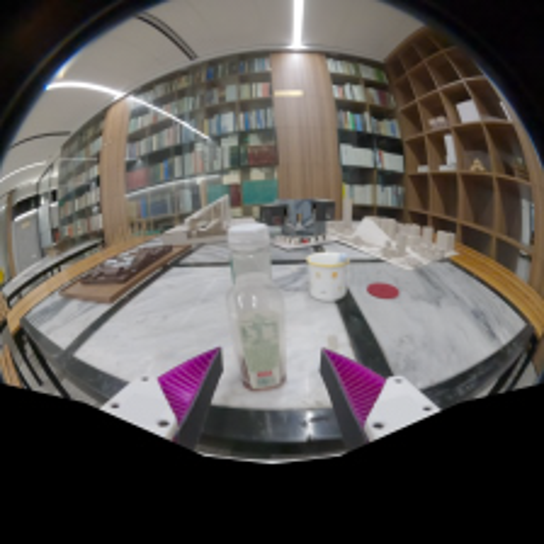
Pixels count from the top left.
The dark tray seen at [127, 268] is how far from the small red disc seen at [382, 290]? 0.808m
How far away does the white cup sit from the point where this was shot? 0.438m
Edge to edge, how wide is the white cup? 0.082m
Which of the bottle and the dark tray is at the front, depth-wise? the bottle
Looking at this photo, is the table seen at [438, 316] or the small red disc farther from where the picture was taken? the small red disc
